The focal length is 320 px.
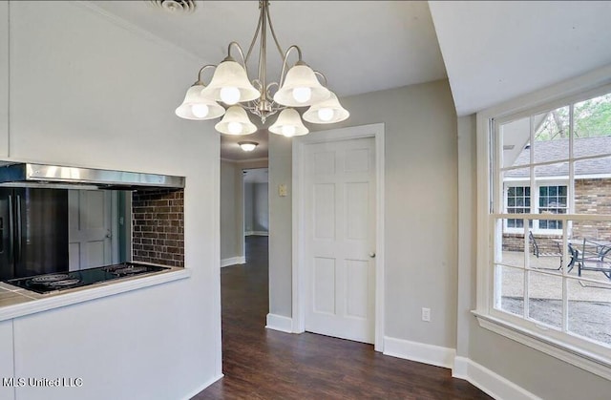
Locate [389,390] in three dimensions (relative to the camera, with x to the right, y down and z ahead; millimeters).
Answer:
(596, 1363, 2283)

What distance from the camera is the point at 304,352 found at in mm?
2869

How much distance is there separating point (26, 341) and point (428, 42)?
2.64m

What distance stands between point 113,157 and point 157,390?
1434 mm

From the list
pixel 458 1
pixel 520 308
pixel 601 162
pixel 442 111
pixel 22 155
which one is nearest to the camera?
pixel 458 1

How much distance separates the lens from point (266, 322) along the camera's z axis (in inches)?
139

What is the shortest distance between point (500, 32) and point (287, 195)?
2344 millimetres

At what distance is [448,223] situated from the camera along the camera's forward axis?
8.68 feet

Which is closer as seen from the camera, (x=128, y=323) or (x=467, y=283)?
(x=128, y=323)

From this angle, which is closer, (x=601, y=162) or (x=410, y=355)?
(x=601, y=162)

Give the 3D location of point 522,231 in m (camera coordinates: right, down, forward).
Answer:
(1.46, 0.21, 2.16)

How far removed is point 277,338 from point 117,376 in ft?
5.44

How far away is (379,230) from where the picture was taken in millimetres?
2906

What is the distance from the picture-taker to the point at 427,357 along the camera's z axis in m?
2.71

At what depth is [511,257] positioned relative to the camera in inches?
87.9

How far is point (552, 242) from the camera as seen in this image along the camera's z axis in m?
1.96

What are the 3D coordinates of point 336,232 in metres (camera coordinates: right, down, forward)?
(0.31, 0.33, 3.21)

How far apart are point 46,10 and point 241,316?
3.26 m

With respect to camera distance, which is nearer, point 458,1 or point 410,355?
point 458,1

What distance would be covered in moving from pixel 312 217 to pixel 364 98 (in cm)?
126

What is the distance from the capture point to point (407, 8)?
65.1 inches

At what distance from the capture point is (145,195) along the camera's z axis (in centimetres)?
240

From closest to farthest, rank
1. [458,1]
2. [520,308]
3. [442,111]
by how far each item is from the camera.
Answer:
[458,1]
[520,308]
[442,111]
